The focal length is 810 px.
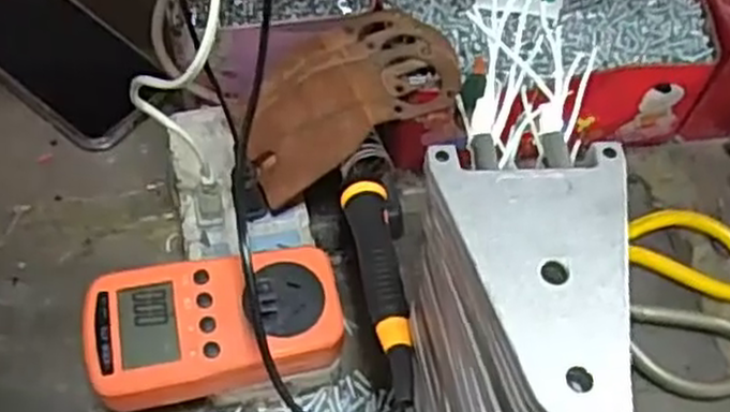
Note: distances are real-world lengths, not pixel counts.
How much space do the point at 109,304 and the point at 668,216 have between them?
35.4cm

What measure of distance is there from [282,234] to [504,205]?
0.223 metres

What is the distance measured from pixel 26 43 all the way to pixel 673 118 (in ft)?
1.604

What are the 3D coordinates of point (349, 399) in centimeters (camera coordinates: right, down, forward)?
(-0.8, 10.9, 45.7)

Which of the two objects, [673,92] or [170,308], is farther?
[673,92]

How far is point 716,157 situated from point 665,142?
4.1 cm

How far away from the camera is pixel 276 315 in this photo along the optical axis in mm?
414

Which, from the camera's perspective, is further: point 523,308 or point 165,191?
point 165,191

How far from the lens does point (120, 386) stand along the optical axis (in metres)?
0.392

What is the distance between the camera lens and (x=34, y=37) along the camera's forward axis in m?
0.642

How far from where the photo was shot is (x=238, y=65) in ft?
1.680

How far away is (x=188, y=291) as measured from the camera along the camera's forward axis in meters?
0.416

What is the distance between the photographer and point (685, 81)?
51.1 centimetres

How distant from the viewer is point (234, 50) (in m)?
0.509

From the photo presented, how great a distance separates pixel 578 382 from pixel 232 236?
0.898 feet

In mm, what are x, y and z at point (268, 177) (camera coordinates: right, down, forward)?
(-57, -17, 476)

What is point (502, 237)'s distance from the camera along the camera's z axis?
0.268 meters

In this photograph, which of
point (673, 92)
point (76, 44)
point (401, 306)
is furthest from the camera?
point (76, 44)

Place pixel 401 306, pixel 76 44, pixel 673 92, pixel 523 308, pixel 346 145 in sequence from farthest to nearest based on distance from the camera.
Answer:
pixel 76 44
pixel 673 92
pixel 346 145
pixel 401 306
pixel 523 308

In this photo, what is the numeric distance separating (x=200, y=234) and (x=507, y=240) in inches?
9.88

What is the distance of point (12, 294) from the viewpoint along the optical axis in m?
0.477

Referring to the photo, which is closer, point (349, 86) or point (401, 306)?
point (401, 306)

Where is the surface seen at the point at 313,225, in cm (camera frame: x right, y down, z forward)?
(-3.2, 1.2, 50.3)
